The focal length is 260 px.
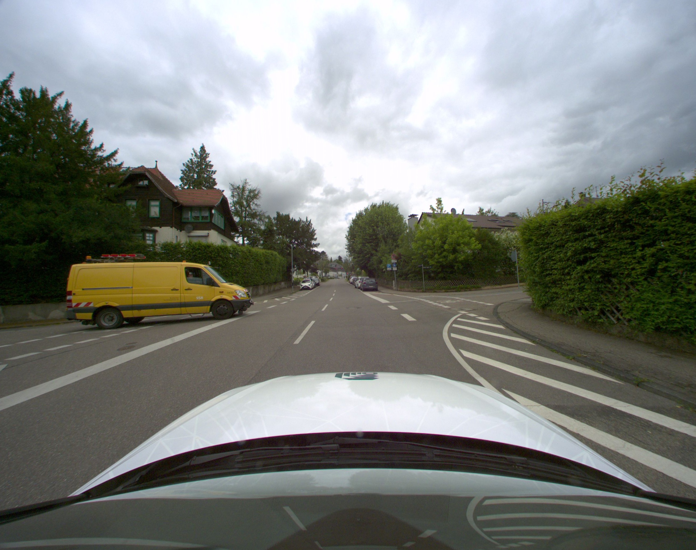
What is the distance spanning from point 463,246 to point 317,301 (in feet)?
54.8

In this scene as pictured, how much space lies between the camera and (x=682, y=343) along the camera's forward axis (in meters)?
4.41

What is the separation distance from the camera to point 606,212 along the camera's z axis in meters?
5.35

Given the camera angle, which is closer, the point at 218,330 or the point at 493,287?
the point at 218,330

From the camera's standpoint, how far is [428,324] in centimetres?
771

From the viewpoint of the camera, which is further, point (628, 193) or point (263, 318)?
point (263, 318)

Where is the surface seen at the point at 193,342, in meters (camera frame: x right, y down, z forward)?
(-3.96, 1.68, 6.47)

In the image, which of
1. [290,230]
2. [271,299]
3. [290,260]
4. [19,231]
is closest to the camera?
[19,231]

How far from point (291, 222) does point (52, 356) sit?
117 ft

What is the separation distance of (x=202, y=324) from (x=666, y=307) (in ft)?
39.5

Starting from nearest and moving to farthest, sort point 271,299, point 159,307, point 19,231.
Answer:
point 159,307 → point 19,231 → point 271,299

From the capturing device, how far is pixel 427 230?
24.6 meters

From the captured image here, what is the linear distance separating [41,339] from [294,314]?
25.3 feet

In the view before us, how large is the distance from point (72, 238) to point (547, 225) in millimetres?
20625

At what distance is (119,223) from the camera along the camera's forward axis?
54.9 feet

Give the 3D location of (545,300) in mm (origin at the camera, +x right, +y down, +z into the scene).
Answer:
(5527, 765, 7479)

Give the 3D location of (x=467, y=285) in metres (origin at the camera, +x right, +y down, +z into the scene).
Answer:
(10.21, 1.09, 23.22)

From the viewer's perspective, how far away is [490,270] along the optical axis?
927 inches

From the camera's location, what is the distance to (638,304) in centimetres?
484

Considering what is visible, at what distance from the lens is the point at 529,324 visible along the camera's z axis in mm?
7000

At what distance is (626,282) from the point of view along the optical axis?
5190 mm

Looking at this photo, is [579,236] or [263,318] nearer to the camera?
[579,236]

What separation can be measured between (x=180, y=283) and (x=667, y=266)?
13.0 m
